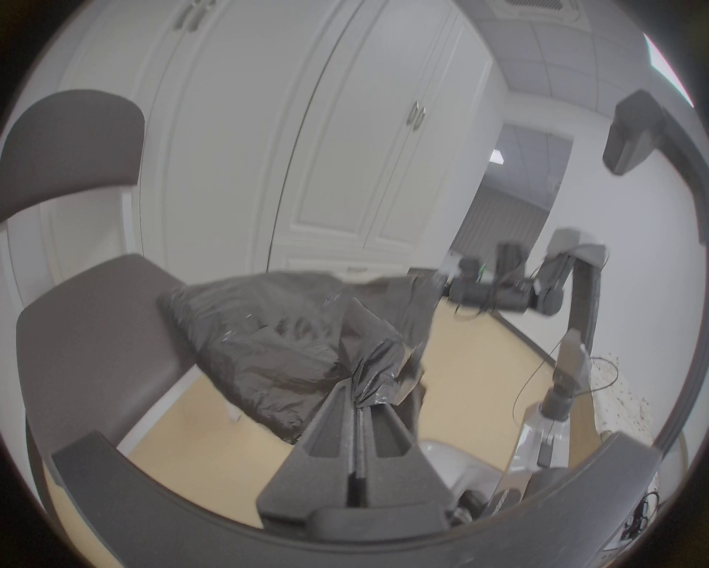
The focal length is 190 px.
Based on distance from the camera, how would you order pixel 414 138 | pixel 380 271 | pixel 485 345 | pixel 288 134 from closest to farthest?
pixel 288 134 → pixel 414 138 → pixel 380 271 → pixel 485 345

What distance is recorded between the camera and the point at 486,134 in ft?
5.240

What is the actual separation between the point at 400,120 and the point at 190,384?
1.196 metres

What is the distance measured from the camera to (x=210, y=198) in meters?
0.414

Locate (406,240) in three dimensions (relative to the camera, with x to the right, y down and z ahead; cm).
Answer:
(27.9, -23.7, 98.2)

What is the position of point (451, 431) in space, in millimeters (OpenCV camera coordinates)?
(421, 629, 640)

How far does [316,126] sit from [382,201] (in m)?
0.392

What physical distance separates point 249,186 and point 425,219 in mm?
855

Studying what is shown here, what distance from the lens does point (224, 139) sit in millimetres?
349

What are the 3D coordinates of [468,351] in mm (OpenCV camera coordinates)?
(828, 478, 1221)

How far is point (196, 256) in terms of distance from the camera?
0.472 meters

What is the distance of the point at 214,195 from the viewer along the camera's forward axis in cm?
41.6

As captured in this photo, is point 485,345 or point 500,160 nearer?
point 485,345

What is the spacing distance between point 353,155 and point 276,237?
37.9cm

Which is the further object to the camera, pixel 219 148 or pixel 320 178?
pixel 320 178

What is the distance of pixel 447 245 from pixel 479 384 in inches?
75.81

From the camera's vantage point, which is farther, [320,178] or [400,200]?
[400,200]

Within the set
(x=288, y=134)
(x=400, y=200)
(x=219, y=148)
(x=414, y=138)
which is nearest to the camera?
(x=219, y=148)

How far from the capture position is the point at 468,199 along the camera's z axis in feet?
6.837

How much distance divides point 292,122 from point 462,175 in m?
2.124

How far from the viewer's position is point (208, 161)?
0.357m

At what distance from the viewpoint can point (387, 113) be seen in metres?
0.523

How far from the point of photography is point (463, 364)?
1070mm
